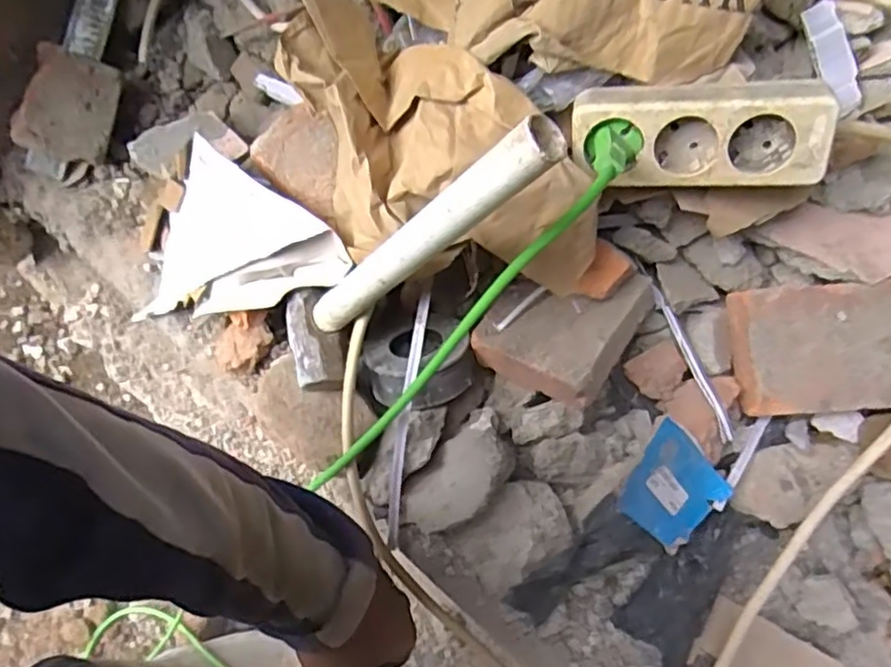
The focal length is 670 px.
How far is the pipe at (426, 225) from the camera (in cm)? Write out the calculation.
Edge pixels: (314, 320), (558, 127)
Actual span ≈ 19.1 cm
Span in pixels = √((558 − 314)² + (320 − 127)²) = 311 px
Depth = focal length × actual span ÷ span in pixels = 670 × 19.1 ÷ 311 = 41.1 cm
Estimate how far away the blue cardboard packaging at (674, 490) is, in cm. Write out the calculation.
Edge pixels: (698, 444), (633, 521)
Actual span ≈ 7.6 cm
Span in pixels = √((698 − 633)² + (521 − 444)²) = 101 px
Depth = focal length × actual span ÷ span in pixels = 670 × 7.6 ÷ 101 = 50.4 cm
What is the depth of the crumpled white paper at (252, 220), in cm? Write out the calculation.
Edge pixels: (161, 265), (352, 265)
Actual span ≈ 15.2 cm
Span in pixels = 352 − 161 = 191 px
Depth = focal length × actual span ÷ span in pixels = 670 × 15.2 ÷ 191 = 53.3 cm
